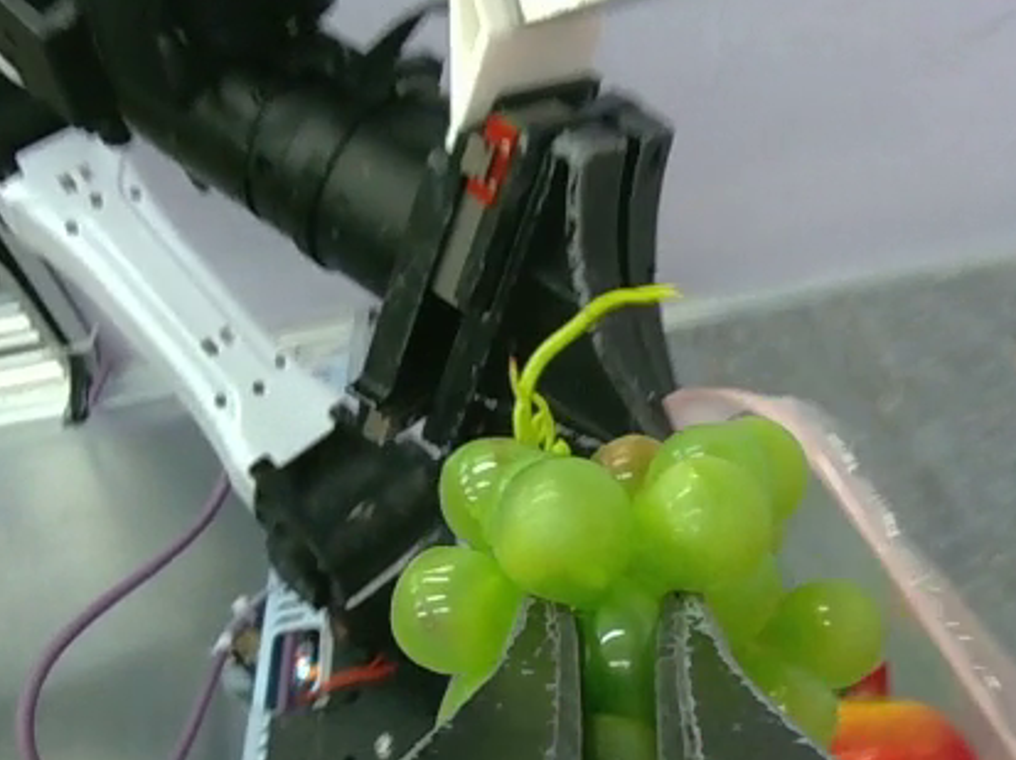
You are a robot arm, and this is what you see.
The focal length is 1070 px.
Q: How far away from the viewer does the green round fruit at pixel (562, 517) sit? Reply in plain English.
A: The distance between the lens and the green round fruit at pixel (562, 517) is 12.8 centimetres.
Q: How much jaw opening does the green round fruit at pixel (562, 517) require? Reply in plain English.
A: To grasp the green round fruit at pixel (562, 517), the gripper must open about 1.7 centimetres.
